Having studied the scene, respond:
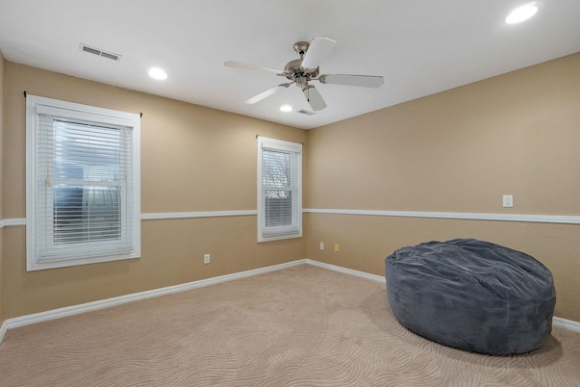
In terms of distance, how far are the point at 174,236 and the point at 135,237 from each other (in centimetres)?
46

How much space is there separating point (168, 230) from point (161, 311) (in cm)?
98

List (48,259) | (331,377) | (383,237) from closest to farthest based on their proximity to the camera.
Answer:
(331,377) → (48,259) → (383,237)

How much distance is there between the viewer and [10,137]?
2491mm

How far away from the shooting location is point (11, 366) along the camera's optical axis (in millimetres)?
1924

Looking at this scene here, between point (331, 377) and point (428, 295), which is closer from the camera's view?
point (331, 377)

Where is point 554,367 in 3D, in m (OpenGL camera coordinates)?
(1.86, -1.22, -1.94)

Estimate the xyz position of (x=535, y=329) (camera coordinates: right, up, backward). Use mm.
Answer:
(1819, -1010, -2041)

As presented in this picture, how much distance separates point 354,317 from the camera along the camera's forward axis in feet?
9.03

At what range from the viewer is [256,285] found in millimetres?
3743

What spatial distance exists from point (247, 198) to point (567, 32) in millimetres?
3767

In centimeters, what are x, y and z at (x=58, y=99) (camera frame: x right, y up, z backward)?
(-236, 95, -272)

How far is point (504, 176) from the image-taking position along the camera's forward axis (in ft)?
9.45

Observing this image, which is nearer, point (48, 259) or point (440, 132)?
point (48, 259)

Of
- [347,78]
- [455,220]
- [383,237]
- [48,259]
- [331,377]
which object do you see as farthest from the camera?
[383,237]

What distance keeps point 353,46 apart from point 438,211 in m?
2.24

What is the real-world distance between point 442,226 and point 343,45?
2416mm

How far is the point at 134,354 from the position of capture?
81.9 inches

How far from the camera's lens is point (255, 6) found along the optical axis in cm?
184

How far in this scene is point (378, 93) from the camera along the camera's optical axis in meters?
3.37

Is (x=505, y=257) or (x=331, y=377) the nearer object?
(x=331, y=377)

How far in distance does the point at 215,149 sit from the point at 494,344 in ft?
11.9

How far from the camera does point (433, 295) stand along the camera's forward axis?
87.0 inches
